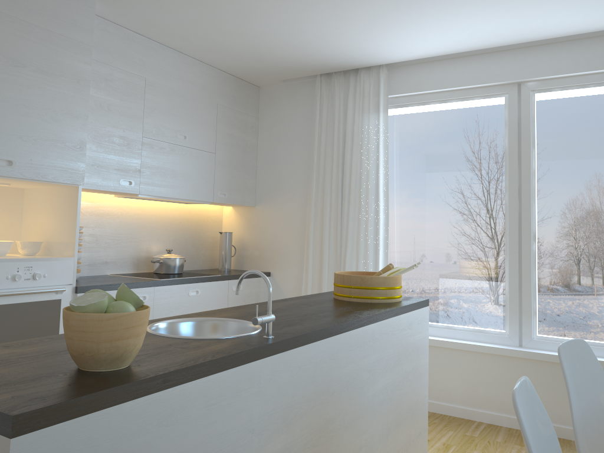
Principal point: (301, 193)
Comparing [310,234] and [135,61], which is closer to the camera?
[135,61]

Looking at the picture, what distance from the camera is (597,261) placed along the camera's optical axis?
11.6ft

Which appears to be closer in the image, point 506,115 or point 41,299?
point 41,299

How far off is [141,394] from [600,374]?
1876 mm

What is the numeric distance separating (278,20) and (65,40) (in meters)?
1.31

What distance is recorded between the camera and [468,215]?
3997 millimetres

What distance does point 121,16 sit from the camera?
11.4ft

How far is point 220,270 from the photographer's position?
4787 millimetres

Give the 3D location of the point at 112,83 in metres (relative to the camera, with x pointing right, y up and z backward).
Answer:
(-1.29, 0.75, -3.56)

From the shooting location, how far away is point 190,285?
3.88 m

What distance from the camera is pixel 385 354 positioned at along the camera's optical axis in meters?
2.40

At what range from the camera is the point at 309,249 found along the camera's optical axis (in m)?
4.49

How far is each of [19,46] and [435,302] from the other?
329 centimetres

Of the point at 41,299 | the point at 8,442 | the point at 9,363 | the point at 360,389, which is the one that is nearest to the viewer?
the point at 8,442

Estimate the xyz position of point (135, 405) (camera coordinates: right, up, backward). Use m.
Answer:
(-0.37, -0.47, -1.16)

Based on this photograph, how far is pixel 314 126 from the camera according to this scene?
458 cm

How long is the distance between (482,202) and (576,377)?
79.9 inches

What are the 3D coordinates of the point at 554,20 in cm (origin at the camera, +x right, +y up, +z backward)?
(162, 110, -334)

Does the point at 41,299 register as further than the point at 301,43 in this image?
No

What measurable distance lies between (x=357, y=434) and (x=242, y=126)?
125 inches

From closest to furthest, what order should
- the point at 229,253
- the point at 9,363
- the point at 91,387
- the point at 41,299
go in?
the point at 91,387 < the point at 9,363 < the point at 41,299 < the point at 229,253

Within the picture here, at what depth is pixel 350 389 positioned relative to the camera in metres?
2.08

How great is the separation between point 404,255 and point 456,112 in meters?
1.20
